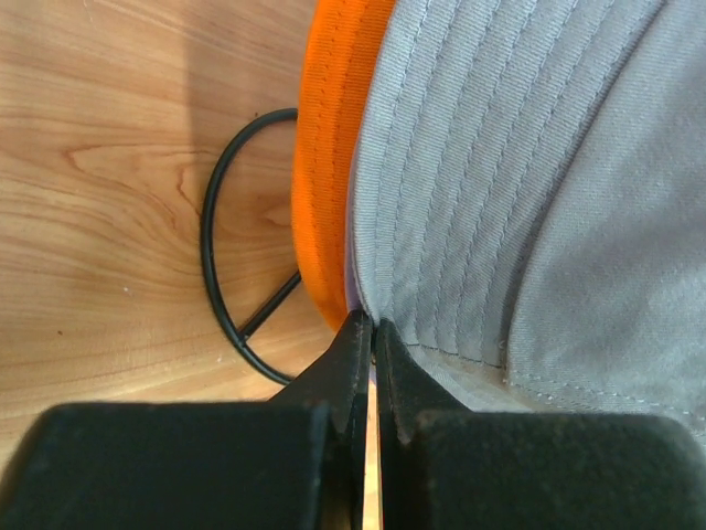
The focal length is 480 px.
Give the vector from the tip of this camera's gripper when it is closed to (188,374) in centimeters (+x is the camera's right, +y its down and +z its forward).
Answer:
(-7.2, 2.4, 4.4)

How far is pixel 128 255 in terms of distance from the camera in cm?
17.7

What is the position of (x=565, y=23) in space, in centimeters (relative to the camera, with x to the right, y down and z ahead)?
(4.2, -4.8, 9.2)

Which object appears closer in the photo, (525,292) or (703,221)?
(703,221)

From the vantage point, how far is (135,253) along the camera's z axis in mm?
179

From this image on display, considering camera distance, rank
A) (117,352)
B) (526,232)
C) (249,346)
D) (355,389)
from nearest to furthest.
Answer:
(355,389)
(526,232)
(117,352)
(249,346)

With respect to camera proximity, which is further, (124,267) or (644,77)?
(124,267)

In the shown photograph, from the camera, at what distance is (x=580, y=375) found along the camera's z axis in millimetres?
114

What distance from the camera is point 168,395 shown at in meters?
0.186

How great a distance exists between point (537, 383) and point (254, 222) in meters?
0.148

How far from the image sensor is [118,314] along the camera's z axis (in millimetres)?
174

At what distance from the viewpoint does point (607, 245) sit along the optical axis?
0.103 meters

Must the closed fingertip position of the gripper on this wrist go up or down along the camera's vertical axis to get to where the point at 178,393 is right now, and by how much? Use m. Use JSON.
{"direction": "down", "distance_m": 0.031}

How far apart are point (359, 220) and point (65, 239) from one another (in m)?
0.105

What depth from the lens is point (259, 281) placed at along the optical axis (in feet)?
0.733

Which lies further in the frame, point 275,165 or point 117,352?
point 275,165

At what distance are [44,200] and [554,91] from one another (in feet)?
0.507

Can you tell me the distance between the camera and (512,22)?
95mm

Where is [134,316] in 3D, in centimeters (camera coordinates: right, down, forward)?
(-8.0, 1.9, 17.8)

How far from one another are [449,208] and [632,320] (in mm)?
49

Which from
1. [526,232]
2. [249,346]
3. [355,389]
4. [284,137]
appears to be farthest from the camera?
[284,137]

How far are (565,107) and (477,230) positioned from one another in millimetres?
33

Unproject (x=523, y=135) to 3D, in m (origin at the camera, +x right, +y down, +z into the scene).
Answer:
(0.037, -0.028, 0.102)

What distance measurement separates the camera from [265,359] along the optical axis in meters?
0.224

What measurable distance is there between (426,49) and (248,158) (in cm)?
13.5

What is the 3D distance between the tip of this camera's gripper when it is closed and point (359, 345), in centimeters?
3.5

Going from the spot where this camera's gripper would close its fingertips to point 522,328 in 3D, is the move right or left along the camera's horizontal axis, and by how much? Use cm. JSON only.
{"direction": "right", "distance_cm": 3.6}
